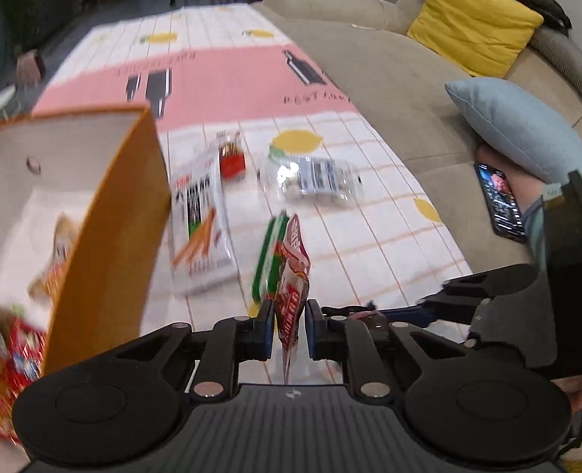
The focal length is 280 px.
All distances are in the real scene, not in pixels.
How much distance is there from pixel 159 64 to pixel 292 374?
551 millimetres

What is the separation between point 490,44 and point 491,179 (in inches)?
24.48

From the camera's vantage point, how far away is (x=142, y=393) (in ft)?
0.174

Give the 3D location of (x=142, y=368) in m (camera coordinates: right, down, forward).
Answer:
(-0.040, 0.035, 0.063)

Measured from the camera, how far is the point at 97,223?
132 mm

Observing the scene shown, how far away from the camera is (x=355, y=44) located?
1.986 feet

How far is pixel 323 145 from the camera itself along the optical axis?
349 millimetres

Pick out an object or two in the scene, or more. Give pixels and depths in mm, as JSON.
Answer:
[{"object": "blue cushion", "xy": [520, 130], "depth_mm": 327}, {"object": "small red packet", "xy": [232, 160], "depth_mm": 276}, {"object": "red meat snack packet", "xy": [292, 290], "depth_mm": 144}, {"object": "phone", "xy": [500, 202], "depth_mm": 354}, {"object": "box", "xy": [108, 232], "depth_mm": 146}, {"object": "stick-biscuit packet", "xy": [200, 220], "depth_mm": 237}]

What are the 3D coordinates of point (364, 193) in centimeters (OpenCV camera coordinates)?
(8.3, -4.9, 31.4)

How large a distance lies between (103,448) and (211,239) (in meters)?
0.197

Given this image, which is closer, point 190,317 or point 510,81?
point 190,317

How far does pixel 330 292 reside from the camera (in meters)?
0.246

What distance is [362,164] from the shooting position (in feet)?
1.114

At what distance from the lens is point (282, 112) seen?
37.7 cm

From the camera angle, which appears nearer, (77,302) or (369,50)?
(77,302)

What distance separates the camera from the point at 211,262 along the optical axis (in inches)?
8.59

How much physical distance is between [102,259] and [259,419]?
0.458ft

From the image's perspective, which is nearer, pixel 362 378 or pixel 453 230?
pixel 362 378
